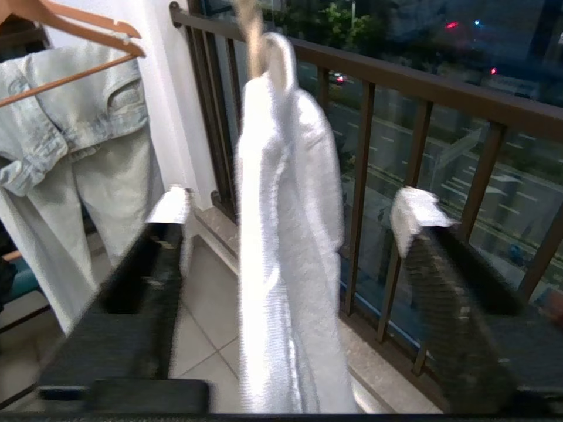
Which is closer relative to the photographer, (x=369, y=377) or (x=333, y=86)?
(x=333, y=86)

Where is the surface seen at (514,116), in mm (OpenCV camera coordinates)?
(307, -125, 517)

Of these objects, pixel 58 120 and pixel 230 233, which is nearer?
pixel 58 120

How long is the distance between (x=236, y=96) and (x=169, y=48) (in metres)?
0.313

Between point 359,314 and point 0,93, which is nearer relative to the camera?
point 0,93

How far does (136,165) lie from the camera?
983 mm

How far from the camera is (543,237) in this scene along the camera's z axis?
24.82 inches

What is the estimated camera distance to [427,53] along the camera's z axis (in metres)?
0.640

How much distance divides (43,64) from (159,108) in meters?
0.727

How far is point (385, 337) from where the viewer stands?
3.740 feet

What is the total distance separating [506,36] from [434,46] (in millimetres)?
110

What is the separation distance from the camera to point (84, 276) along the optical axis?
1053mm

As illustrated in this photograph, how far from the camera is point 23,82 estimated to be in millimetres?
725

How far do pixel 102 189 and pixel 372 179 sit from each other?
67.4 cm

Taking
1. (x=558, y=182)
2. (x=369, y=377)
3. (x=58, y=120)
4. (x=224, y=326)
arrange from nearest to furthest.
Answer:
(x=558, y=182), (x=58, y=120), (x=369, y=377), (x=224, y=326)

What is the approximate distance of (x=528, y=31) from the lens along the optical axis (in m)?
0.518

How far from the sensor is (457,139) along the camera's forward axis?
2.189ft

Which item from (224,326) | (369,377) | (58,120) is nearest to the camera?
(58,120)

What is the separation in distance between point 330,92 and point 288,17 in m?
0.203

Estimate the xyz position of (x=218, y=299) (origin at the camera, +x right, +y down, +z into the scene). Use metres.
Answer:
(-0.287, 0.400, 1.715)

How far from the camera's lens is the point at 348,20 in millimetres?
737

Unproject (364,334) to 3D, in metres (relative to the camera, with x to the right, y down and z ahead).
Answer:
(0.252, 0.380, 1.181)

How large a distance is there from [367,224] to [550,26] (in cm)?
59.1
